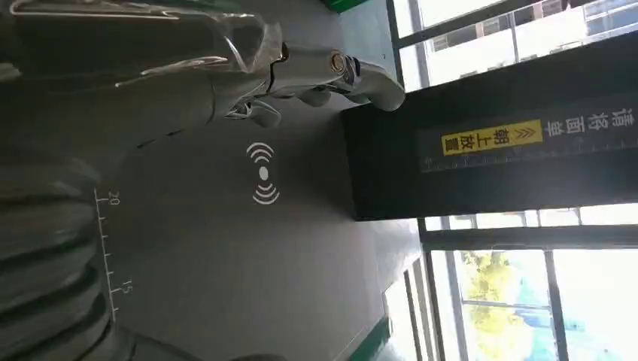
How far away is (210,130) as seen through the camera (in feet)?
0.835

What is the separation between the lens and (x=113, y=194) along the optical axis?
0.617 ft

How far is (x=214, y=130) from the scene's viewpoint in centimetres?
25.9
